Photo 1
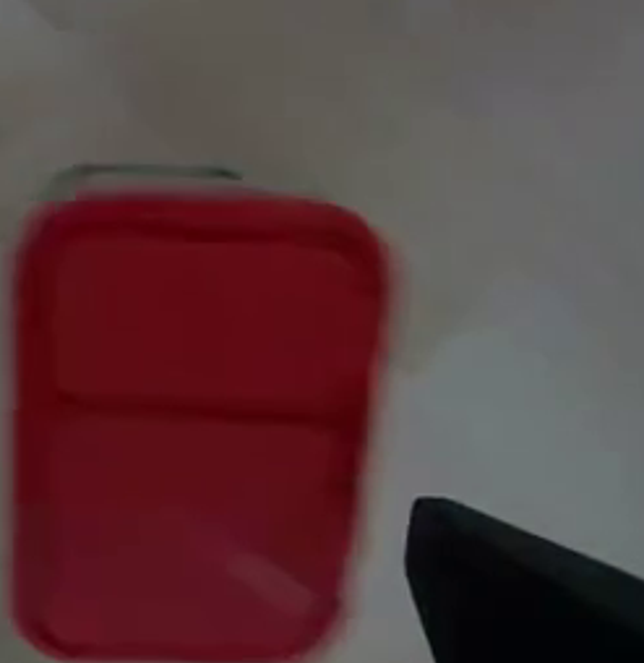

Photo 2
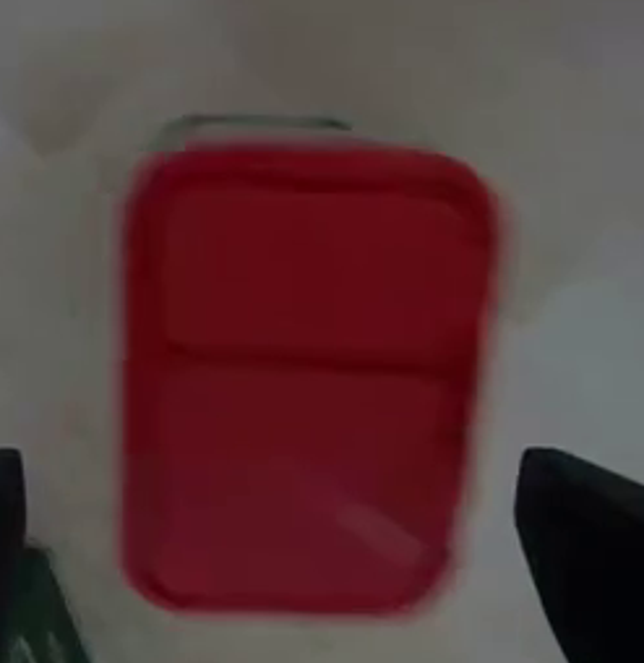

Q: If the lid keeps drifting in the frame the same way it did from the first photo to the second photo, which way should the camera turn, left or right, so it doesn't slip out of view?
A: Right.
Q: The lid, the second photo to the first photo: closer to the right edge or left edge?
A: Left edge.
